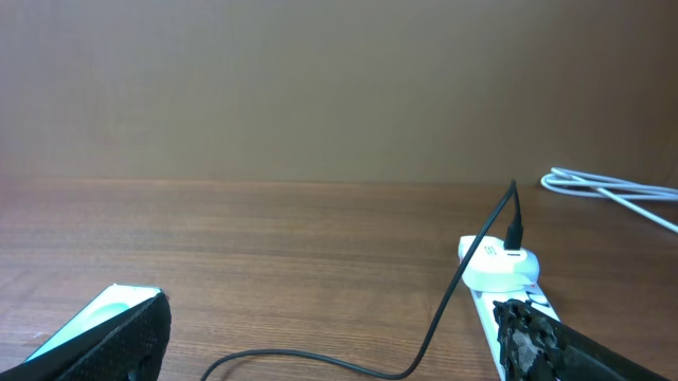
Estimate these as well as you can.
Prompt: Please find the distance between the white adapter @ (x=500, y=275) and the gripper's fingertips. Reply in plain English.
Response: Straight-line range from the fingertips to the white adapter @ (x=500, y=275): 28.3 cm.

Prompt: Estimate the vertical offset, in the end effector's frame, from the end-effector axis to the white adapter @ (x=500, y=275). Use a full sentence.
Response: For the arm to point straight at the white adapter @ (x=500, y=275), its up/down shift in the end effector's frame is 13.9 cm down.

